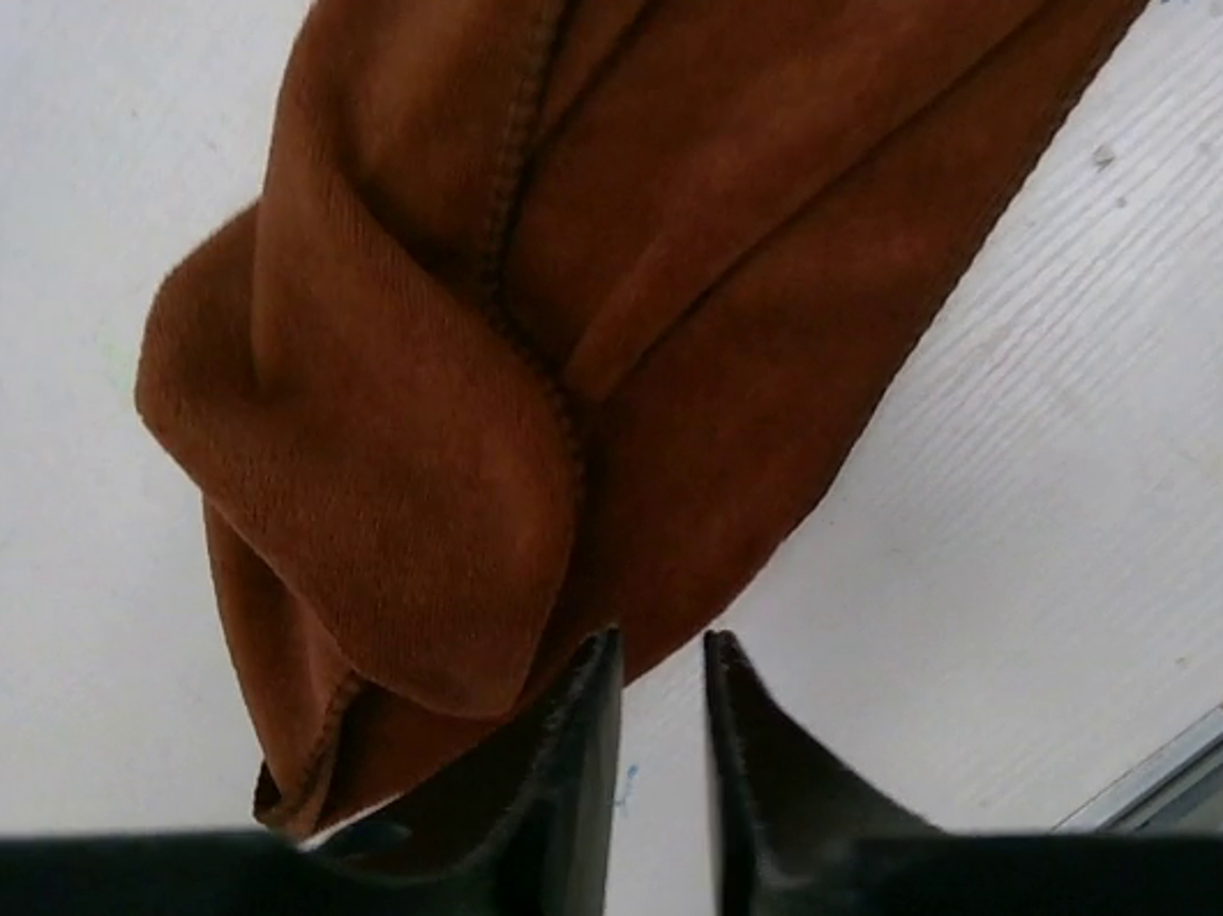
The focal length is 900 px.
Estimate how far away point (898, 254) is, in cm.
18.4
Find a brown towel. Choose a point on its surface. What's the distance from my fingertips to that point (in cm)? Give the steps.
Where the fingertips would meet: at (664, 641), depth ≈ 14.8 cm
Brown towel: at (598, 248), depth ≈ 18.7 cm
Ahead = object depth - fingertip depth = 18.7 - 14.8 = 3.9 cm
Right of the fingertips ≈ -1.6 cm
Down from the fingertips ≈ -7.5 cm
Total distance = √(ahead² + right² + down²) = √(3.9² + (-1.6)² + (-7.5)²) = 8.6 cm
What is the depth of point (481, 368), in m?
0.181
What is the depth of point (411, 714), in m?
0.216
